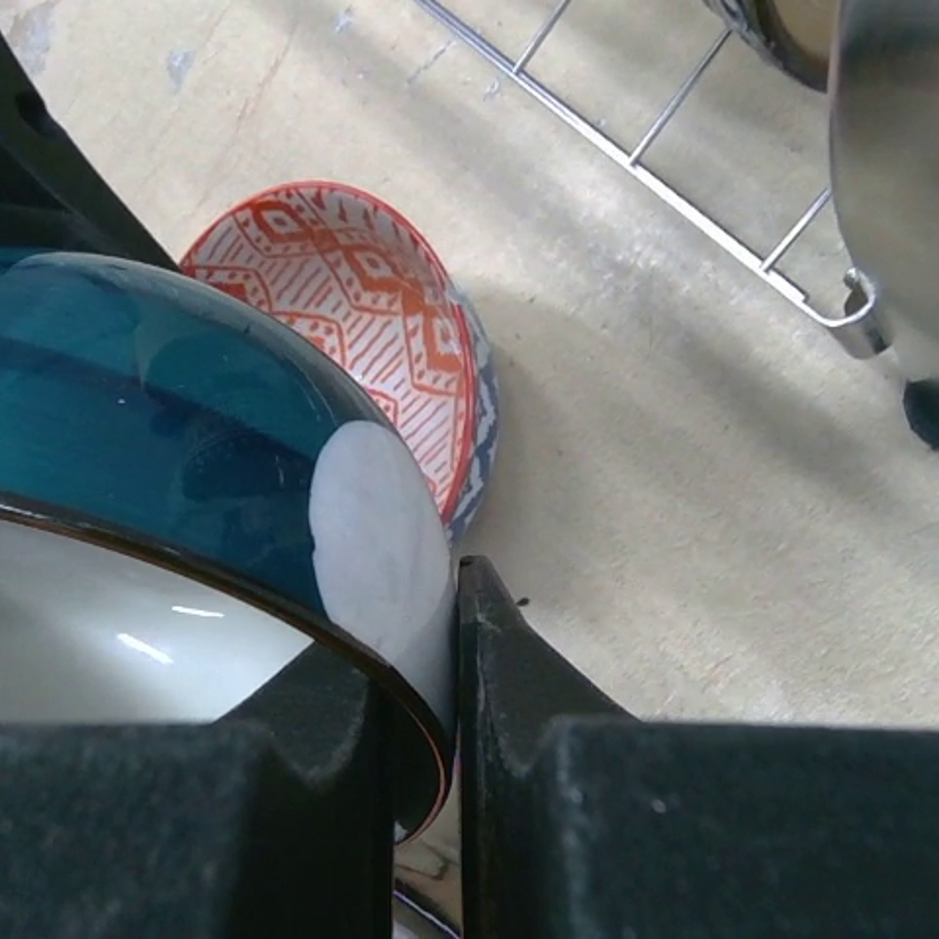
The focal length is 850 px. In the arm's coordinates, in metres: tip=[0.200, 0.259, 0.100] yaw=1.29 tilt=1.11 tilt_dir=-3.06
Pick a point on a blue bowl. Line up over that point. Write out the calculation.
Blue bowl: at (42, 394)
Where the gripper would land: (631, 569)
Gap right in the picture: about 0.011 m, after correcting for the viewing angle (in raw pixels, the point is left of the landing spot)
Gap up in the picture: about 0.017 m
Picture right, in the arm's axes = (cos(yaw), sin(yaw)) = (cos(1.29), sin(1.29)) = (0.277, 0.961)
Picture up, in the arm's axes = (-sin(yaw), cos(yaw)) = (-0.961, 0.277)
Move = gap right * picture right + gap up * picture up = 0.011 * (0.277, 0.961) + 0.017 * (-0.961, 0.277) = (-0.013, 0.015) m
New position = tip + move = (0.200, 0.259) + (-0.013, 0.015) = (0.187, 0.274) m
Distance to move = sqrt((-0.013)^2 + 0.015^2) = 0.01985 m
Lined up before moving (within 0.02 m)? 0.01985 < 0.02, so yes
